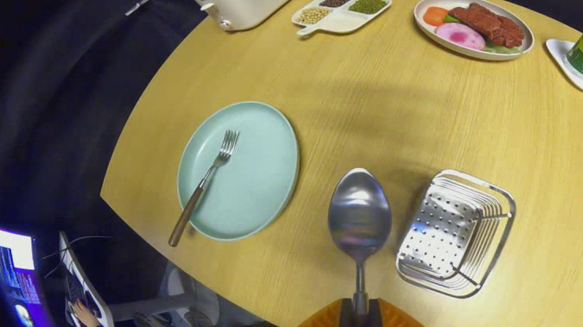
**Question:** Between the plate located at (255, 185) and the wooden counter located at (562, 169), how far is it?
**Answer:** 404 mm

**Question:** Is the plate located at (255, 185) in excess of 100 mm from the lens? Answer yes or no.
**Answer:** yes

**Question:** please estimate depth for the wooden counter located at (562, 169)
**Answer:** 185 mm

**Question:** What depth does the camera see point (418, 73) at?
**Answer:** 308 mm

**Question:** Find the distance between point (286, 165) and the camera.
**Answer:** 324 mm

